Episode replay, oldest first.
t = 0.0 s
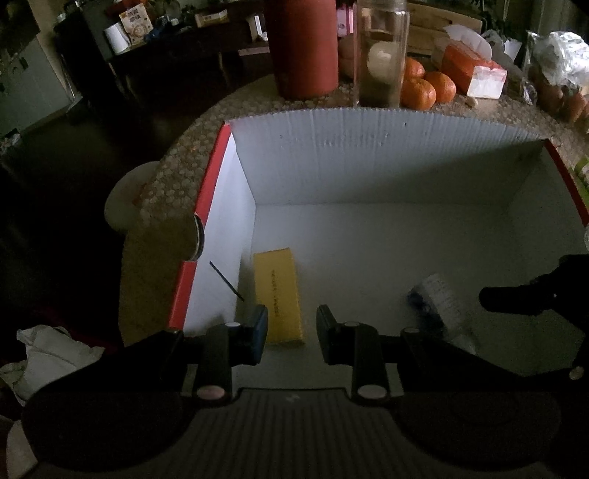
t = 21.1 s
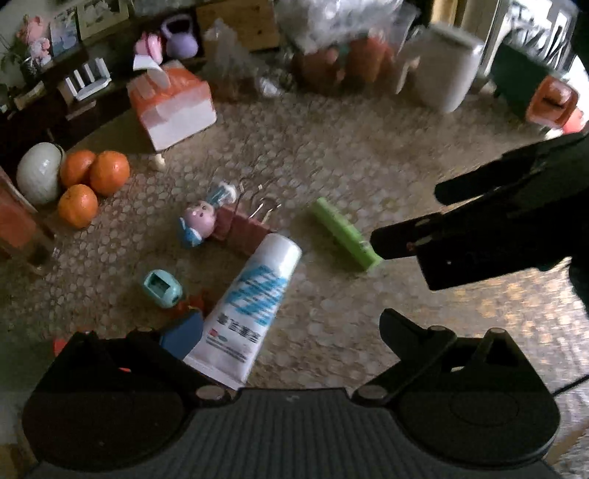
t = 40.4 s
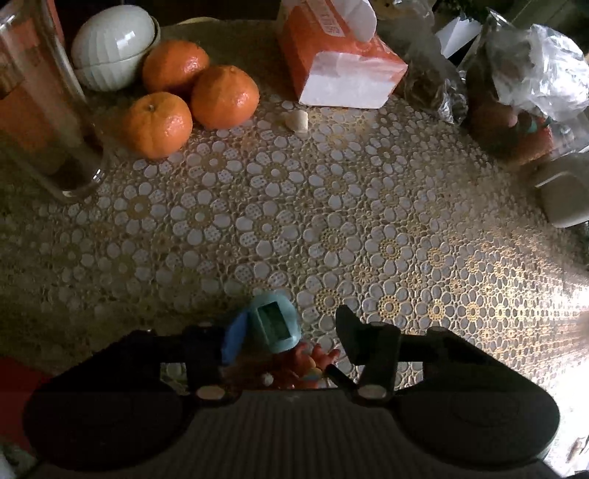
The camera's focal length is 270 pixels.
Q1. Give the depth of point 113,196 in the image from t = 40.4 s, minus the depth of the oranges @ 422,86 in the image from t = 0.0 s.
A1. -131 mm

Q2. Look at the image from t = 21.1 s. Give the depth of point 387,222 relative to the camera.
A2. 258 mm

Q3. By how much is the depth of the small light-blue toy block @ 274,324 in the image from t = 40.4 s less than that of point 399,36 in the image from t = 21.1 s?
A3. 141 mm

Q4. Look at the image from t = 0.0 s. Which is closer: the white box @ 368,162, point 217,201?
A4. point 217,201

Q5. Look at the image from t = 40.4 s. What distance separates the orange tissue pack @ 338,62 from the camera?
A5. 182 mm

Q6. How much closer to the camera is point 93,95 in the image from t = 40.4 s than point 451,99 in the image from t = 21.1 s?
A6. 134 mm

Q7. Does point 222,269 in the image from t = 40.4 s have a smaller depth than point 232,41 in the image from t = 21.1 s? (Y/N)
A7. Y

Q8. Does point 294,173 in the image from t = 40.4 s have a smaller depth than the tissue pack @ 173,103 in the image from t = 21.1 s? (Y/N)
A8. Y

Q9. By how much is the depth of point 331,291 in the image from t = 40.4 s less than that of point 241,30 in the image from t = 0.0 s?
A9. 1069 mm

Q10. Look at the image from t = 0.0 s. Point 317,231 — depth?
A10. 249 mm

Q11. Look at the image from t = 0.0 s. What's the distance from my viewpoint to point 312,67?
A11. 318 mm

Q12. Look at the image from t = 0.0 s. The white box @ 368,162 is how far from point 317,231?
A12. 77 mm

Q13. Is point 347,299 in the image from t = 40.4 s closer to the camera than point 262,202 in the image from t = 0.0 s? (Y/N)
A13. Y

